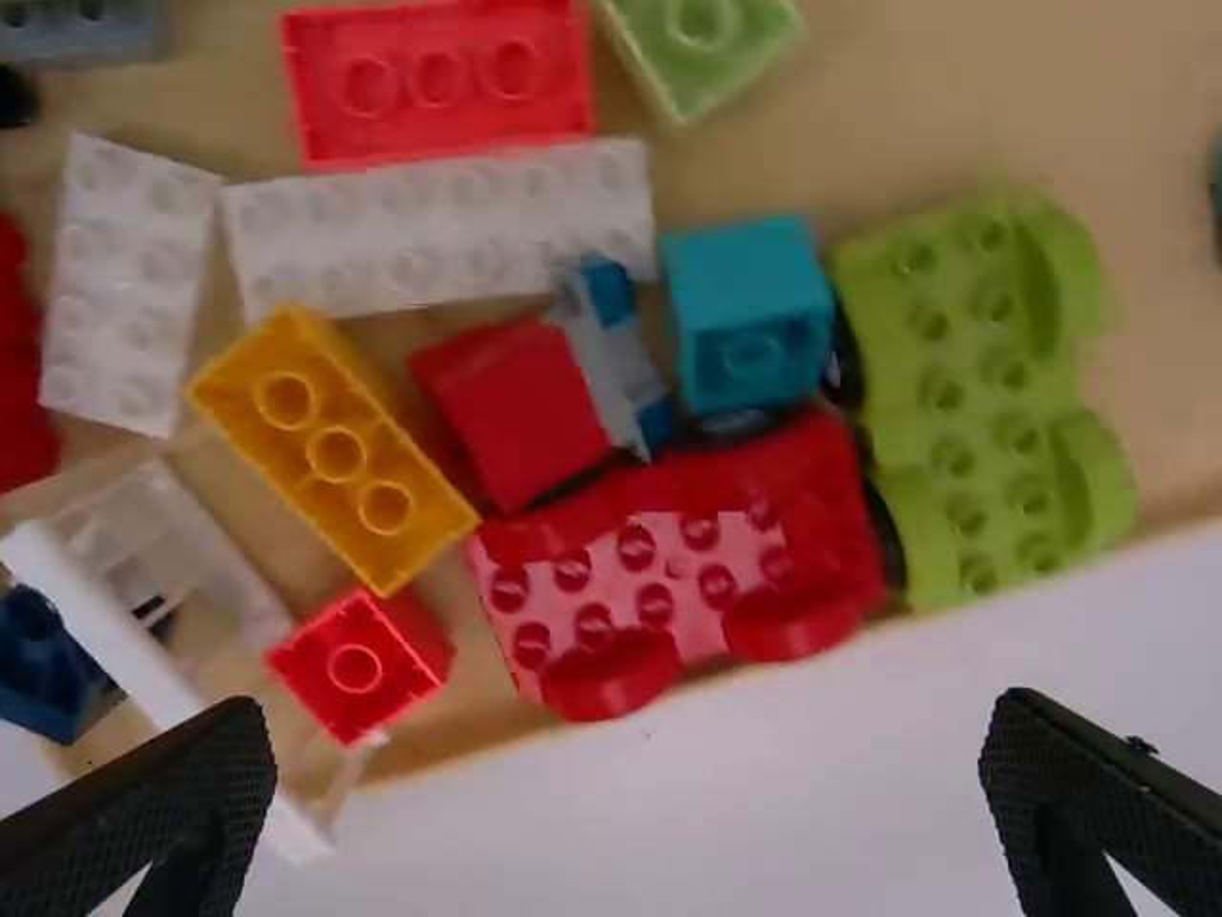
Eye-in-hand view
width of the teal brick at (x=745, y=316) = 34 millimeters
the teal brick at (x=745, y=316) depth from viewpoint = 158 millimeters
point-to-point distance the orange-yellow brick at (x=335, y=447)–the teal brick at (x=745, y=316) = 98 millimeters
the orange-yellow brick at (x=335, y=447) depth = 172 millimeters
